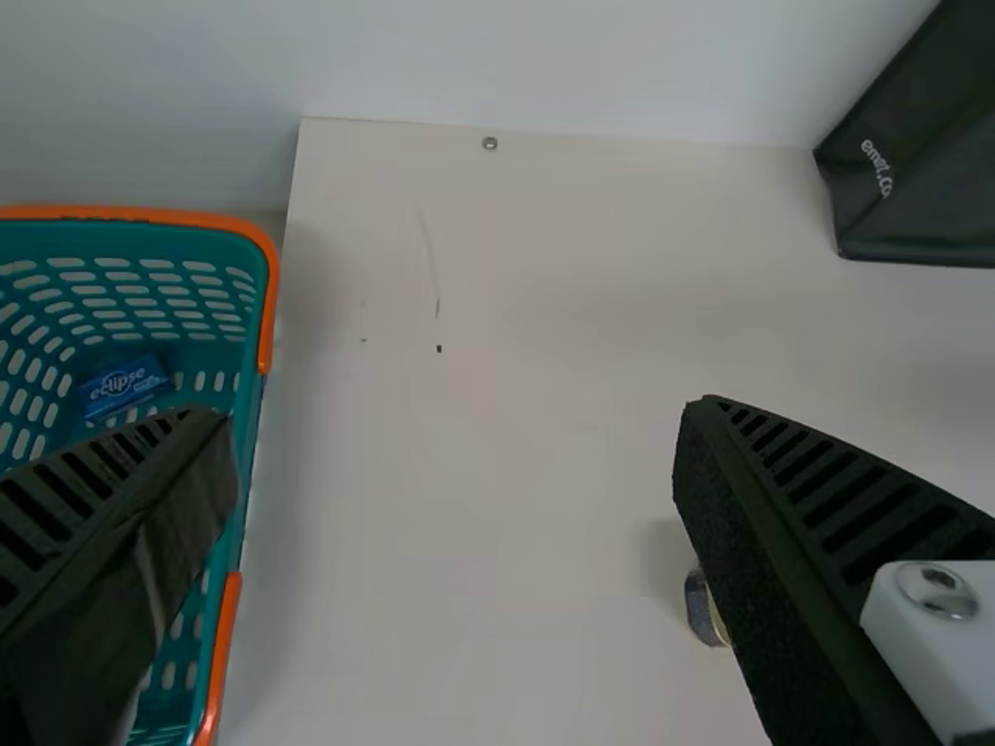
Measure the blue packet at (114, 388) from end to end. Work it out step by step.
True size ≈ 7.5 cm
Edge pixels: (82, 403), (162, 368)
Apparent size = √((162 − 82)² + (403 − 368)²) = 87 px
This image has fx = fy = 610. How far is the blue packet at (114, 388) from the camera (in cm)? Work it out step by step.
Depth = focal length × true size ÷ apparent size = 610 × 7.5 ÷ 87 = 52.6 cm
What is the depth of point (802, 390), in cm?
50.0
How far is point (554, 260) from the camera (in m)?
0.520
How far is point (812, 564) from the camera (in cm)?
7.4
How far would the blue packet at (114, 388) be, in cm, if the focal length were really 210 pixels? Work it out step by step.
Depth = focal length × true size ÷ apparent size = 210 × 7.5 ÷ 87 = 18.1 cm
